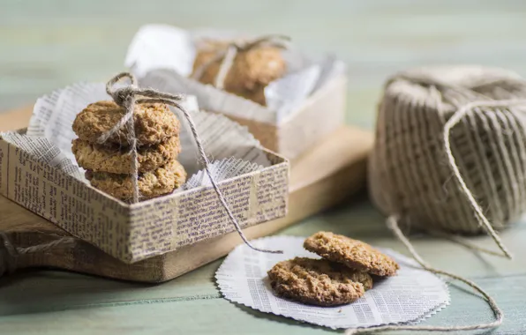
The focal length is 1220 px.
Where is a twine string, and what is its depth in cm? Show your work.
Pixel: (173, 100)
Edges: (111, 79), (266, 252)
Size in the image = sqrt((266 - 111)^2 + (252 - 79)^2) = 232 px
Physical size: about 12.4 cm
Depth = focal length * physical size / size in the image = 1220 * 12.4 / 232 = 65.2 cm
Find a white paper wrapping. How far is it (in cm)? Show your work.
Pixel: (207, 125)
Edges: (3, 133), (263, 152)
Size in the image = sqrt((263 - 3)^2 + (152 - 133)^2) = 261 px
Physical size: about 15.4 cm
Depth = focal length * physical size / size in the image = 1220 * 15.4 / 261 = 72.0 cm
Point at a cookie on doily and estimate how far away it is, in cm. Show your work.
Pixel: (318, 281)
Edges: (268, 277), (371, 286)
Size in the image = sqrt((371 - 268)^2 + (286 - 277)^2) = 103 px
Physical size: about 5.7 cm
Depth = focal length * physical size / size in the image = 1220 * 5.7 / 103 = 67.5 cm
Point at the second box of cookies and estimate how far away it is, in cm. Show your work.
Pixel: (247, 81)
Edges: (131, 44), (344, 115)
Size in the image = sqrt((344 - 131)^2 + (115 - 44)^2) = 225 px
Physical size: about 15.8 cm
Depth = focal length * physical size / size in the image = 1220 * 15.8 / 225 = 85.7 cm
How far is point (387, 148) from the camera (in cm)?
78.1
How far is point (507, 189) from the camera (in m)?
0.753
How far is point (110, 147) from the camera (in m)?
0.659
